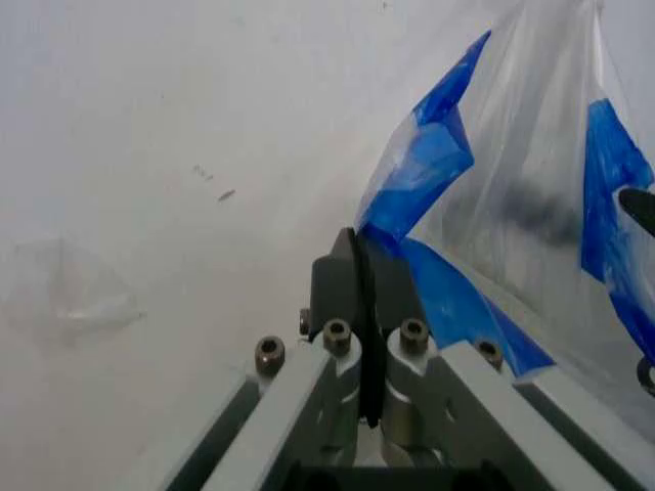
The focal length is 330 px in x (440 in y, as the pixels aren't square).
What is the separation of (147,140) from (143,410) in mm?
178

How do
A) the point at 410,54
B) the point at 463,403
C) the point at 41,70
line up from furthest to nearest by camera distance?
the point at 410,54 → the point at 41,70 → the point at 463,403

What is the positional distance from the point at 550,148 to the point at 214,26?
0.265m

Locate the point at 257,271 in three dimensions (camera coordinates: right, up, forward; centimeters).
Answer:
(-5.5, -1.5, 27.0)

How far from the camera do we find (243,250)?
0.855ft

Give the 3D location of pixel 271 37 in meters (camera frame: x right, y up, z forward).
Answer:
(-0.035, 0.103, 0.216)

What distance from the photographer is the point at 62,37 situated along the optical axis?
0.189 metres

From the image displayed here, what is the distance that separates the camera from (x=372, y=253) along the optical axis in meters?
0.116

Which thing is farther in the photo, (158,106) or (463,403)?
(158,106)

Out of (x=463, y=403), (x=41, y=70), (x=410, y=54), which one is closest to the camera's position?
(x=463, y=403)

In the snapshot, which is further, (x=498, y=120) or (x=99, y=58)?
(x=498, y=120)

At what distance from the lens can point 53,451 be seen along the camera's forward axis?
27.7 cm

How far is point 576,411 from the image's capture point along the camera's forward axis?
0.215 ft

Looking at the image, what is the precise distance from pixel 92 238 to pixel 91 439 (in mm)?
144

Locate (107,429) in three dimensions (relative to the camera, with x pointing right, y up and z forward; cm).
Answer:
(-18.7, -11.7, 28.3)

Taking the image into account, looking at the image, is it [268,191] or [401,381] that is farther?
[268,191]

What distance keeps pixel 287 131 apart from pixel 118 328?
6.84 inches

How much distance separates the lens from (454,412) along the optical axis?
72 millimetres

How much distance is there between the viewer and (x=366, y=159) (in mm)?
262

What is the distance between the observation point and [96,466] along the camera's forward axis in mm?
293

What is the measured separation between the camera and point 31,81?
0.192m

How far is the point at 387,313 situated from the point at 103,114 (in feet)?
0.680

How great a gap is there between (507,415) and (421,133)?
9.5 centimetres
